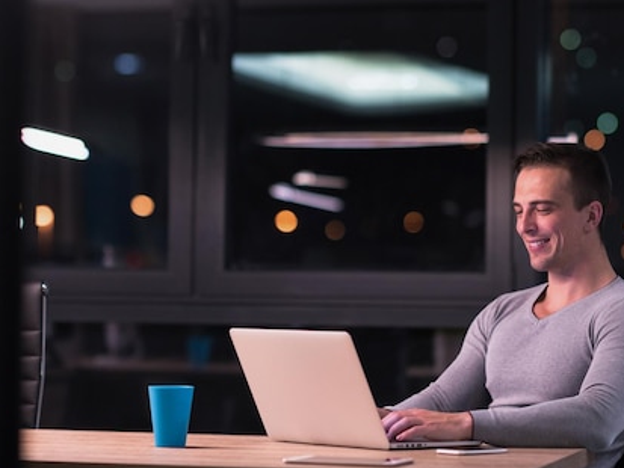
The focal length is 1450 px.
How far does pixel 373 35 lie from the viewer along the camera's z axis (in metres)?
5.42

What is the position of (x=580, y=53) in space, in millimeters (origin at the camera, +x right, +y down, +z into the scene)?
(975, -654, 5289)

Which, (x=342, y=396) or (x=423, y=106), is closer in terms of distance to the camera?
(x=342, y=396)

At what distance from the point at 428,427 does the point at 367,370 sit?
8.37 ft

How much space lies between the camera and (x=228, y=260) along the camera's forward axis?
5.10m

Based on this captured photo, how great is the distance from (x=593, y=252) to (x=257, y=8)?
8.49ft

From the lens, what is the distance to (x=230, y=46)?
16.8 feet

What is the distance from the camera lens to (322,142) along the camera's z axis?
5.74 metres

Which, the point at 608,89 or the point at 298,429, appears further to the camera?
the point at 608,89

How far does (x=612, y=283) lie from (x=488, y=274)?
5.61 ft

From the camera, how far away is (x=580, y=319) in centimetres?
307

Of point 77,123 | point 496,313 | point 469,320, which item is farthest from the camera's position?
point 77,123

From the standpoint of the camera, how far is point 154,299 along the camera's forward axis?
16.6 ft

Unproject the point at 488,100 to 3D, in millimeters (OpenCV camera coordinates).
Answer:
(591, -447, 4871)

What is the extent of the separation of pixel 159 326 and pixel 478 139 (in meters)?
1.38

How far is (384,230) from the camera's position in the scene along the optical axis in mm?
5480

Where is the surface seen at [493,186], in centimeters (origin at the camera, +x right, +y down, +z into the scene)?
(61, -16, 486)

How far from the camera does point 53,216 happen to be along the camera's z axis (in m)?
5.90

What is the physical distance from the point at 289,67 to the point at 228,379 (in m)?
1.21

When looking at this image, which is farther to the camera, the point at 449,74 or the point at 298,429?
the point at 449,74

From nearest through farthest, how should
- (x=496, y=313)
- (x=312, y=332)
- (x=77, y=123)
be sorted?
(x=312, y=332), (x=496, y=313), (x=77, y=123)

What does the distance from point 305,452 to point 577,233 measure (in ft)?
2.93

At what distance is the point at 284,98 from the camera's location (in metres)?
5.52
